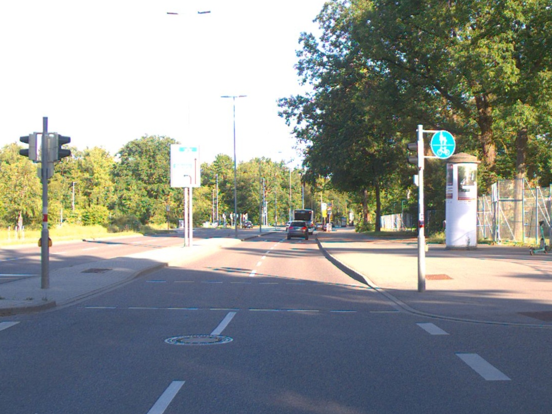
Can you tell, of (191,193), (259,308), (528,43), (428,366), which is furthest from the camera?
(191,193)

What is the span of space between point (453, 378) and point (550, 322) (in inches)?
173

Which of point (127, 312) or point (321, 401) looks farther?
point (127, 312)

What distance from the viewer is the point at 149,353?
30.7ft

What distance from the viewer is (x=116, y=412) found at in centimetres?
652

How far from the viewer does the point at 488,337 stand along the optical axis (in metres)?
10.2

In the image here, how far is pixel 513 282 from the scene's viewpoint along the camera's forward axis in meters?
18.5

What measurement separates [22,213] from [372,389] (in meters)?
64.6

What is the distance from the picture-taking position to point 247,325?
1188 cm

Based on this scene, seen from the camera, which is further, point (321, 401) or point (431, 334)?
point (431, 334)

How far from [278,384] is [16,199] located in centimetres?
6377

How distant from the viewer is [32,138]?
1762 cm

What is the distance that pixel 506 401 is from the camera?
6.70m

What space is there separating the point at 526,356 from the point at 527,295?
7.17 meters

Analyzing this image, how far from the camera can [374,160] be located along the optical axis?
232 ft

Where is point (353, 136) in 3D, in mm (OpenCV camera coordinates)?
(6462, -5590, 67395)

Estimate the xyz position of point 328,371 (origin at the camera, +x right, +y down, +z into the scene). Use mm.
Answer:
(533, 1580, 8154)

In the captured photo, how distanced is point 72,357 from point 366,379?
3403mm

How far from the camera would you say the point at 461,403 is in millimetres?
6616

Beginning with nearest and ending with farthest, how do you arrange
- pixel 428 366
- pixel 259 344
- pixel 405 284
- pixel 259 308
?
1. pixel 428 366
2. pixel 259 344
3. pixel 259 308
4. pixel 405 284

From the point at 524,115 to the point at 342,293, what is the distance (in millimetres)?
26448

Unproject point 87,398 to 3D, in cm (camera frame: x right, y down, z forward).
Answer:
(-160, 156, 700)

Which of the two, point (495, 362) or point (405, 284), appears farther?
point (405, 284)
